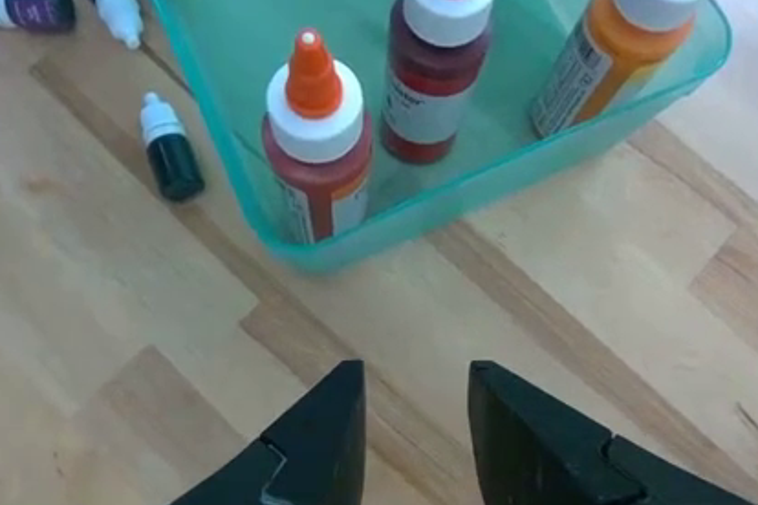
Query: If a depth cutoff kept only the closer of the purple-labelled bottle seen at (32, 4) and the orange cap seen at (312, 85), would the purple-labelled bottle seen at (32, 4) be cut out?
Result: yes
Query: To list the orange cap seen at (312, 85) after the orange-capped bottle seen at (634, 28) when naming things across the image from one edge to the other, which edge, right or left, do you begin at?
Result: right
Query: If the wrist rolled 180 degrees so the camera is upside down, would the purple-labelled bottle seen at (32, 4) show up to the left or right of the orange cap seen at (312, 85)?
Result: right
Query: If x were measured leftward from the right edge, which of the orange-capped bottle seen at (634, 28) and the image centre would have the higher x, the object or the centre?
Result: the centre
